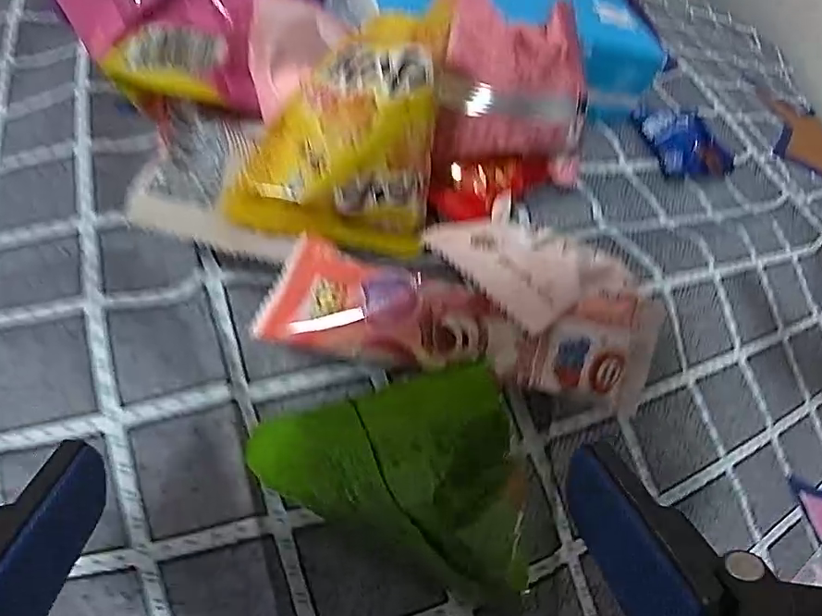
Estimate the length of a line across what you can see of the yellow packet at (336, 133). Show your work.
True span ≈ 6.7 cm
Edges: (317, 237), (355, 31)
Span in pixels = √((355 − 317)² + (237 − 31)²) = 209 px
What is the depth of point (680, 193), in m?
0.258
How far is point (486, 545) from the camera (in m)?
0.120
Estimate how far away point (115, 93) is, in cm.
23.0
